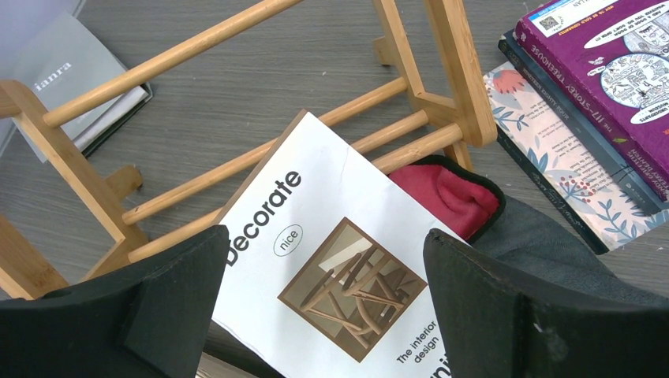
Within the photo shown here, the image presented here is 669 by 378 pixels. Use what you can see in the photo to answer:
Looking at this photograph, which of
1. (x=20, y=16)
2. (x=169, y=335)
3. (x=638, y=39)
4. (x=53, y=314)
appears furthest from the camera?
(x=20, y=16)

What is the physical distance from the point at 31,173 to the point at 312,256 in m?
0.477

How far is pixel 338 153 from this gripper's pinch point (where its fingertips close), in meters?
0.091

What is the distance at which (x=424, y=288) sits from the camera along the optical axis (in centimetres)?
23.8

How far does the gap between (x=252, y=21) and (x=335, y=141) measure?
16.6 cm

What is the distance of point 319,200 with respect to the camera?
9.15 inches

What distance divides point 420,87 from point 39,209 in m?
0.506

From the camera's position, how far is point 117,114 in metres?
0.452

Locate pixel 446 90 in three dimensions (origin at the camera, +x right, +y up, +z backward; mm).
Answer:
(129, 114, -379)

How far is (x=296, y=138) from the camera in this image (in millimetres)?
225

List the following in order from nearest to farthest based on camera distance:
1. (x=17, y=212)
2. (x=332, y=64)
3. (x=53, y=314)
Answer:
(x=53, y=314)
(x=332, y=64)
(x=17, y=212)

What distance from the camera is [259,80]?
0.442 m

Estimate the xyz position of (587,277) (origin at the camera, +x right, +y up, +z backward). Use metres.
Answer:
(0.203, -0.067, -0.266)

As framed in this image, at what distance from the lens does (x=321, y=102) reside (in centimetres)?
41.0

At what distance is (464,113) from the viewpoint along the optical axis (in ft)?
0.799

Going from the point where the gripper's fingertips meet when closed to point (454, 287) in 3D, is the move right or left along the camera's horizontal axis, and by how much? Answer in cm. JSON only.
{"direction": "right", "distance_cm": 4.4}

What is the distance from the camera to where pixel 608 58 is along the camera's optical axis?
28.3 centimetres

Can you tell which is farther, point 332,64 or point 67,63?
point 67,63

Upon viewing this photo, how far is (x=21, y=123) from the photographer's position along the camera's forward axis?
0.994 ft

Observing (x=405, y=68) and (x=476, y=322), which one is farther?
(x=405, y=68)

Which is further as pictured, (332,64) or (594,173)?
(332,64)

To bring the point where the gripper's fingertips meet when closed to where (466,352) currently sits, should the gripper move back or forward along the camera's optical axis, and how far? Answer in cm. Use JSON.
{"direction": "back", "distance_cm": 4.6}

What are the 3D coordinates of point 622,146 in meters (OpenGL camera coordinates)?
(0.235, 0.037, -0.271)

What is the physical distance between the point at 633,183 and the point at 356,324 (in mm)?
249

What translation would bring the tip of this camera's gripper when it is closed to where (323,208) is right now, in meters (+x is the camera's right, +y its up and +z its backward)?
(-0.001, 0.008, -0.084)

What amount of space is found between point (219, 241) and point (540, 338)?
0.375ft

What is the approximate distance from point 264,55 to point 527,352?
0.459 metres
